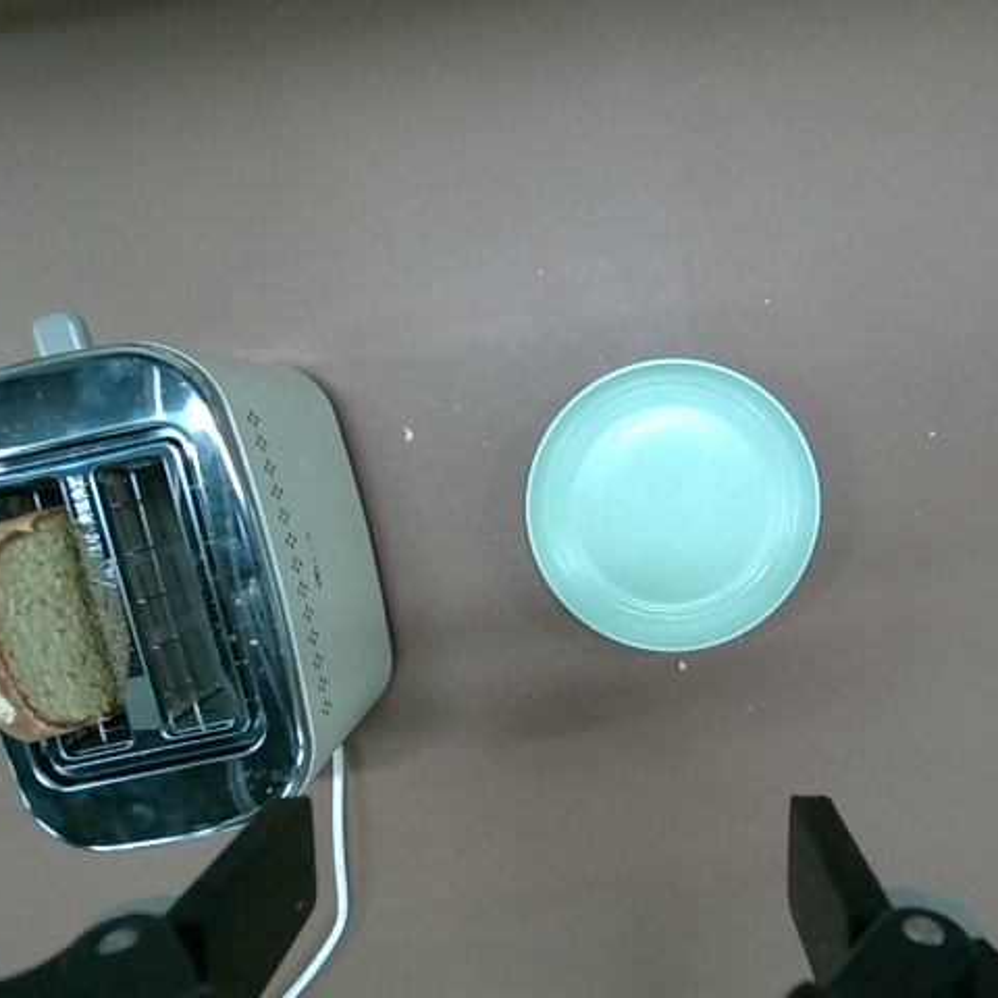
Q: If a robot that mixes up left and right were told to grab the one on the right in this view, which of the toaster @ [310, 603] or the slice @ [38, 626] would it grab?
A: the slice
Q: Which way does the slice @ [38, 626] travel if it's shoved outward, away from the photo's middle, left or right?
A: left
Q: Taking the gripper as zero, is the toaster @ [310, 603]'s sideways error toward the camera's left or right?
A: left
